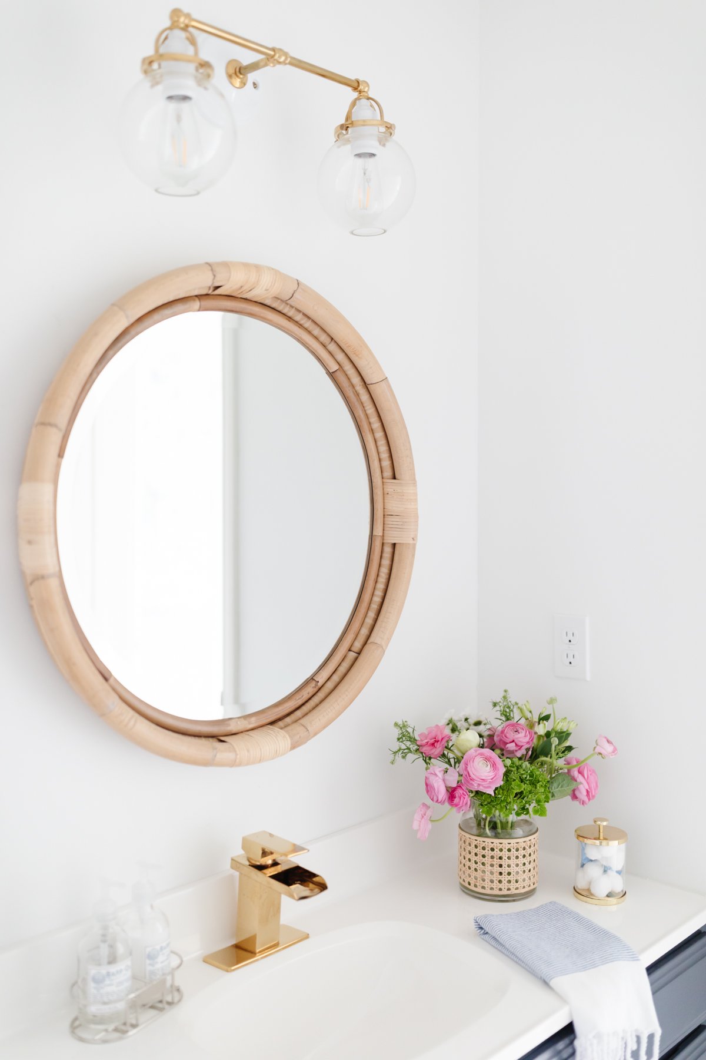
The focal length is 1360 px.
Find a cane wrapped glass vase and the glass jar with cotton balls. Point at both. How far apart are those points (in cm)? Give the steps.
Cane wrapped glass vase: pixel (498, 857), depth ≈ 185.8 cm
Glass jar with cotton balls: pixel (600, 863), depth ≈ 184.4 cm
Offset across the image ≈ 13.8 cm
Depth offset = 185.8 - 184.4 = 1.4 cm
Total distance = sqrt(offset across the image^2 + depth offset^2) = sqrt(13.8^2 + 1.4^2) = 13.9 cm
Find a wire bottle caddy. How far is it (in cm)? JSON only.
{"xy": [132, 1008], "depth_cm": 154.5}
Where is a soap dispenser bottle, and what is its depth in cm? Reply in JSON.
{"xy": [104, 968], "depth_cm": 151.3}
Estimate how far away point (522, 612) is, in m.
2.072
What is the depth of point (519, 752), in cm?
186.3
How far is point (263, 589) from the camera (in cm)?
177.8
